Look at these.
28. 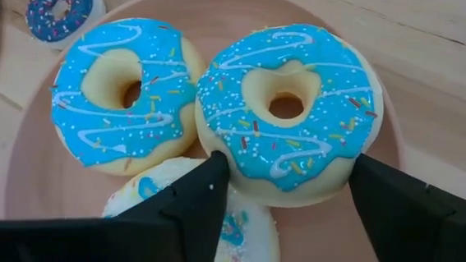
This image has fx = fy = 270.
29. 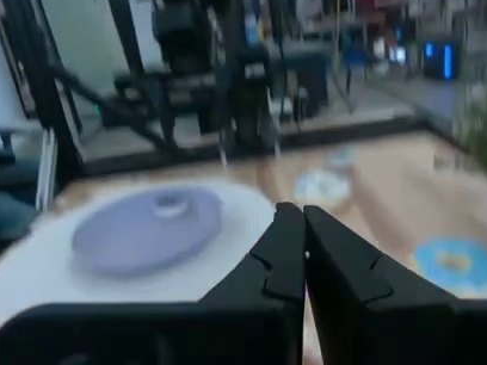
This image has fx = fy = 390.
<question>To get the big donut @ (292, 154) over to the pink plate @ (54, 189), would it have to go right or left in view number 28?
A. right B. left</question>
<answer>B</answer>
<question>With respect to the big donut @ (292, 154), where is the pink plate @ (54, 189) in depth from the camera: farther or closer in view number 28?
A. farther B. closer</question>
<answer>A</answer>
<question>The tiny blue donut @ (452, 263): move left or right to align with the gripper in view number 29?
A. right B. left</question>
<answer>B</answer>
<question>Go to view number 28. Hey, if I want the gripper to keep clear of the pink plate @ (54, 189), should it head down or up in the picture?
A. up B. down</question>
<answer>A</answer>
